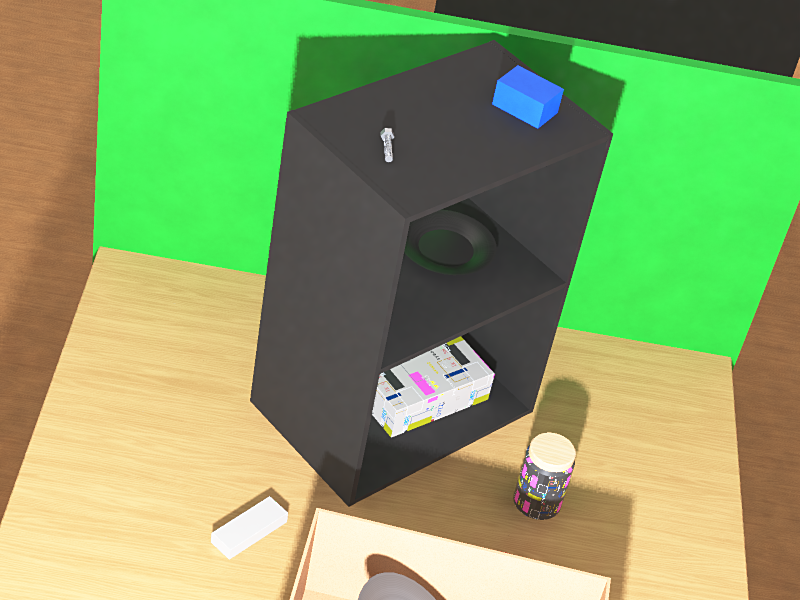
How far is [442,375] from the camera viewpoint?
8.634 ft

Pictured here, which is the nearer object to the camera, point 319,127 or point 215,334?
point 319,127

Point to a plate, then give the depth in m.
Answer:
[450, 243], 2.529 m

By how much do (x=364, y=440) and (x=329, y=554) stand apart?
0.588 feet

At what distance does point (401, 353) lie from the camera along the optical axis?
234.6 centimetres

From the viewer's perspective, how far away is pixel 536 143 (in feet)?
7.514

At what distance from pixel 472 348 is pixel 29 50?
2.353 metres

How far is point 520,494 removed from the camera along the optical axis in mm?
2519

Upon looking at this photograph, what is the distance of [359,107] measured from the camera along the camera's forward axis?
2291 mm

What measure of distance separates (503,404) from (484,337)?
4.42 inches

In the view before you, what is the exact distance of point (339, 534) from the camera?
2285mm

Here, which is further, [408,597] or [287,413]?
[287,413]

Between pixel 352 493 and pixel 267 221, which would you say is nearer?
pixel 352 493

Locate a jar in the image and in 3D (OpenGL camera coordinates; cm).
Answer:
[544, 476], at (20.9, -25.5, -246.6)

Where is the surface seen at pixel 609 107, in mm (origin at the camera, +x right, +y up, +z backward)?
(314, 289, -2558)

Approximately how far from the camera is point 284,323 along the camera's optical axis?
96.83 inches

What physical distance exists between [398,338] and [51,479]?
1.793ft

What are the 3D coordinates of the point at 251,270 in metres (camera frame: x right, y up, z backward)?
(-0.247, 0.049, -2.840)

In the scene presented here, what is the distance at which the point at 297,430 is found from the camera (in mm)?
2540
